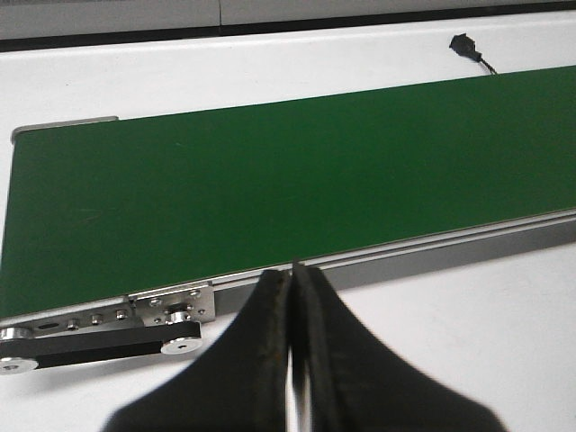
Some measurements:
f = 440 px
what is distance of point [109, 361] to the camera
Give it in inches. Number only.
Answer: 12.6
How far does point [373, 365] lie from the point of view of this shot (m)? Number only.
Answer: 0.070
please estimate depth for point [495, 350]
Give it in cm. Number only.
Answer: 34.7
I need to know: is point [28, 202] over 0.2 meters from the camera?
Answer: Yes
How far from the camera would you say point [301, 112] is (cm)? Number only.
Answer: 37.8
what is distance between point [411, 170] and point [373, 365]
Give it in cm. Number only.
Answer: 29.8
